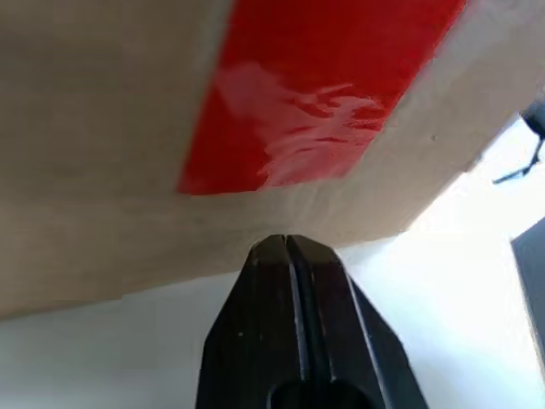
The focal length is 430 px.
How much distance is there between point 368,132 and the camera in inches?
3.34

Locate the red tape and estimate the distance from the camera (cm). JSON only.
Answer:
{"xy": [324, 73], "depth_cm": 6.5}

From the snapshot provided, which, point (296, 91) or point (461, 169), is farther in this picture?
point (461, 169)

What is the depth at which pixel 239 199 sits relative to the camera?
0.08 metres

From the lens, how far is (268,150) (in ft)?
0.24

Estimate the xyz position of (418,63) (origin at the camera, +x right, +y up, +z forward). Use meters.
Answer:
(0.025, 0.024, 0.074)

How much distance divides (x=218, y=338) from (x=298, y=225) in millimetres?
44

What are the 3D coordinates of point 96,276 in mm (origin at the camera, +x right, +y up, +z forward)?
(-35, -14, 82)

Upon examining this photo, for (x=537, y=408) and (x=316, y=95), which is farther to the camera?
(x=537, y=408)

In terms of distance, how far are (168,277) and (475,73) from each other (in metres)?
0.08

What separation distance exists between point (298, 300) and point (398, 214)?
0.08 metres

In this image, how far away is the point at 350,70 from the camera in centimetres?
6.7

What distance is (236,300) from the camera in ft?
0.23

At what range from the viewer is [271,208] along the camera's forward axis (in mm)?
92

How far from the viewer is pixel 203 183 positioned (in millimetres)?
75

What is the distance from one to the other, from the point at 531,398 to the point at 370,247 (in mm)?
67

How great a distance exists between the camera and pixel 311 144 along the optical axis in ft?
0.26
